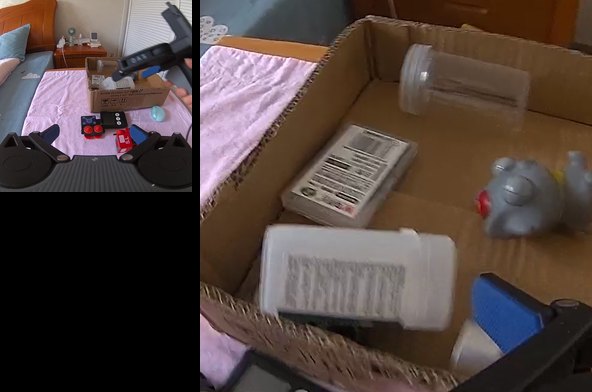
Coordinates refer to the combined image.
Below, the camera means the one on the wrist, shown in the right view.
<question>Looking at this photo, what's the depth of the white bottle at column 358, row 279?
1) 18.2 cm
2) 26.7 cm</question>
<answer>1</answer>
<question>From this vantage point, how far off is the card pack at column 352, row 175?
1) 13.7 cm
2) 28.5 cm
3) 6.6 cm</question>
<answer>2</answer>
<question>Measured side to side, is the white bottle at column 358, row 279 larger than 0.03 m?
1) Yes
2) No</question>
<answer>1</answer>
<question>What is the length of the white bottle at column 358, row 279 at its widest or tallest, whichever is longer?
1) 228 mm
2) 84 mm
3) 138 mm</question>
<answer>2</answer>
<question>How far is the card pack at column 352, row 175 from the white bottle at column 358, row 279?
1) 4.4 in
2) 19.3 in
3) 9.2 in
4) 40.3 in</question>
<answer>1</answer>
